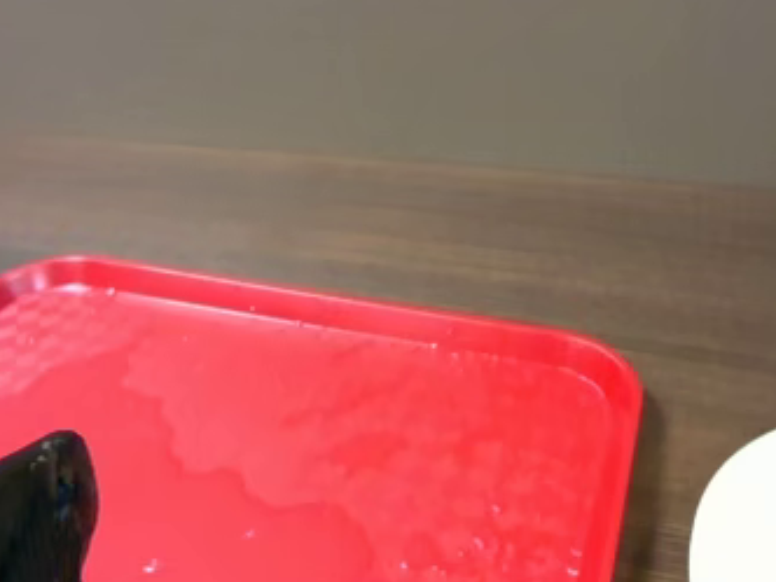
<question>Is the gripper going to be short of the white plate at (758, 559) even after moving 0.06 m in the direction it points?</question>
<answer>yes</answer>
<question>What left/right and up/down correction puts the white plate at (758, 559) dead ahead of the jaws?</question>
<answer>Go 0.113 m right and 0.174 m down.</answer>
